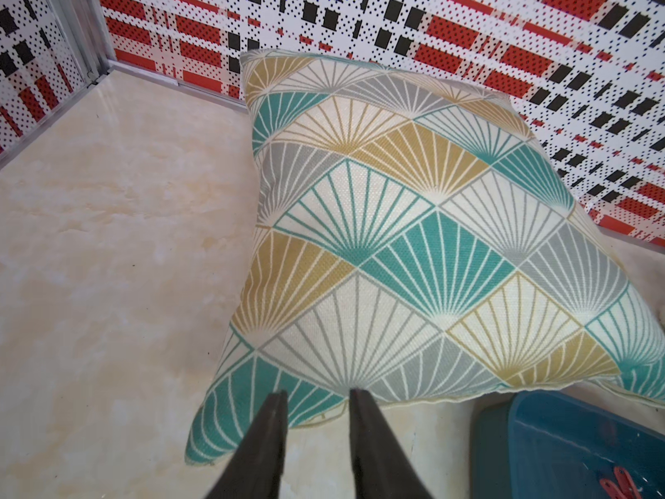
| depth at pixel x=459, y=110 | 27.7 centimeters. |
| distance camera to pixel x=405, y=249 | 19.4 centimeters. |
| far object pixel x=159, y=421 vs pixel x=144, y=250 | Pixel x=144, y=250. |
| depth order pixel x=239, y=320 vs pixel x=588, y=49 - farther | Pixel x=588, y=49. |
